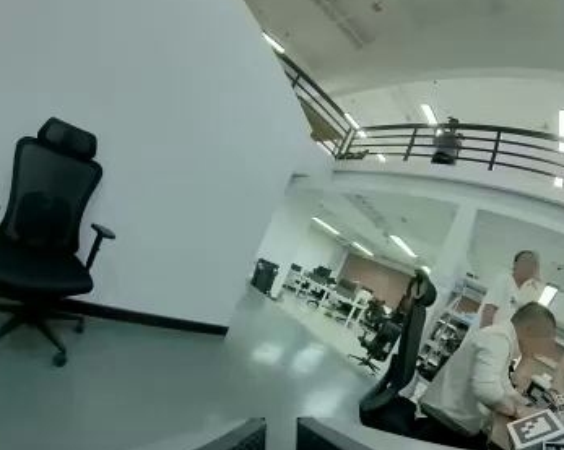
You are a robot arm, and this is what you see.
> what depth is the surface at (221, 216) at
75 in
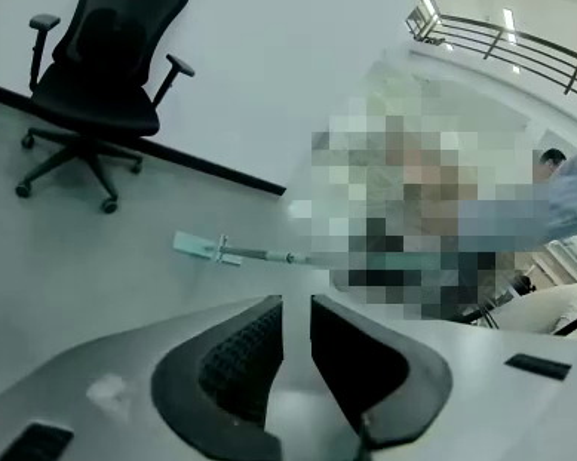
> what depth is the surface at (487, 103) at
77 in
